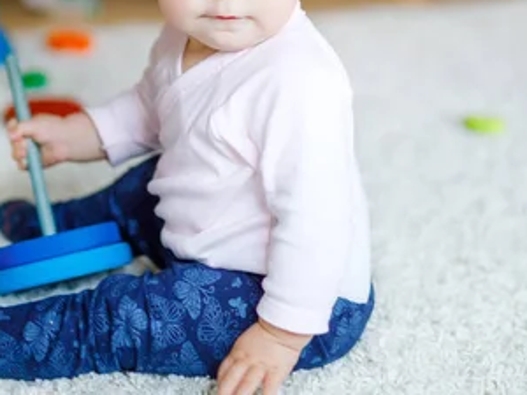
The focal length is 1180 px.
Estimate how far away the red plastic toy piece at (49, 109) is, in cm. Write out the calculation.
Opposite edges: (3, 114), (82, 106)
Physical size ≈ 8.7 cm
Size in pixels = √((82 − 3)² + (114 − 106)²) = 79 px
Distance from the camera = focal length × physical size ÷ size in pixels = 1180 × 8.7 ÷ 79 = 129.9 cm
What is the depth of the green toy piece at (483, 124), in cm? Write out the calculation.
Opposite edges: (462, 123), (503, 125)
Physical size ≈ 4.5 cm
Size in pixels = √((503 − 462)² + (125 − 123)²) = 41 px
Distance from the camera = focal length × physical size ÷ size in pixels = 1180 × 4.5 ÷ 41 = 129.5 cm
